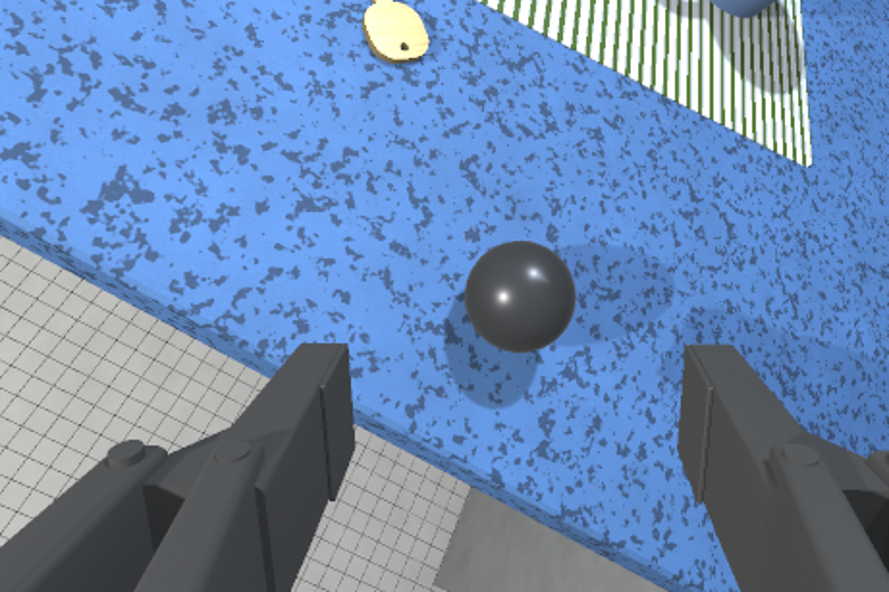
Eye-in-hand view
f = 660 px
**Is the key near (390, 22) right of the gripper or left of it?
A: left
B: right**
A: left

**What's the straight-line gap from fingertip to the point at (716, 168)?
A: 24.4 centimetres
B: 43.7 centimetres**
A: 24.4 centimetres

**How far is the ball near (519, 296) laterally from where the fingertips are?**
0.1 centimetres right.

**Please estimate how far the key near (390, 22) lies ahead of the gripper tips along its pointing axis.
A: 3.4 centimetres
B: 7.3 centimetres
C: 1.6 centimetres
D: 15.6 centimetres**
D: 15.6 centimetres

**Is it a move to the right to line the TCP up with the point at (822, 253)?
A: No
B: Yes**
B: Yes

